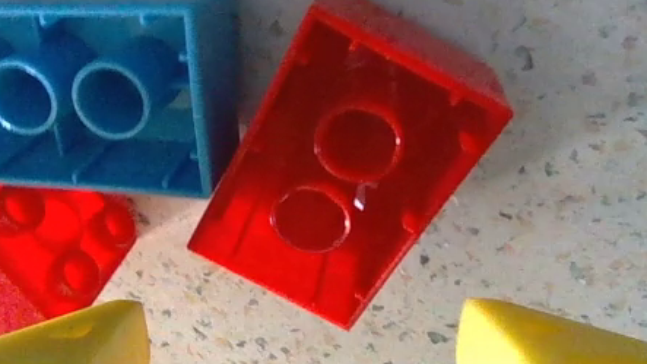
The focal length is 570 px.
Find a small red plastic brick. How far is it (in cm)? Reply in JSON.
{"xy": [376, 117], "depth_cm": 8.4}
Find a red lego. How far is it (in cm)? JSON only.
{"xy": [9, 259], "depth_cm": 9.8}
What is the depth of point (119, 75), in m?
0.094
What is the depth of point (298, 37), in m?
0.079
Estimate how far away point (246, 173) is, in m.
0.091
